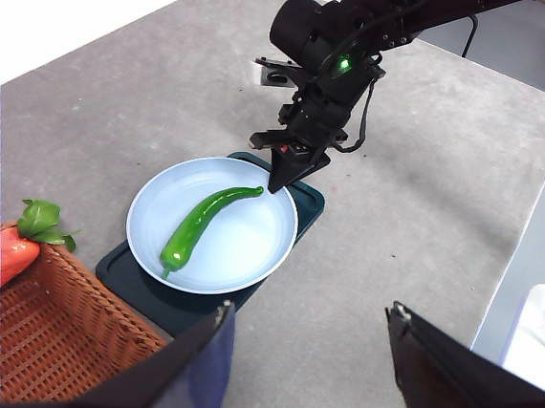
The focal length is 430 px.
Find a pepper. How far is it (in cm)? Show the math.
Location: (202, 225)
Edge pixels: (161, 262), (241, 187)
Apparent size = √((241 - 161)² + (262 - 187)²) = 110 px
Actual size ≈ 14.2 cm
Distance = focal length · actual size / apparent size = 430 · 14.2 / 110 = 55.5 cm
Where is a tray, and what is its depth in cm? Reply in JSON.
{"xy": [129, 272], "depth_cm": 49.8}
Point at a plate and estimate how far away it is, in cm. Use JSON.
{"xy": [240, 259], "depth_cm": 52.4}
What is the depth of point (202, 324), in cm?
11.4
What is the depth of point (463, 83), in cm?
80.1
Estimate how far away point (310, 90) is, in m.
0.435
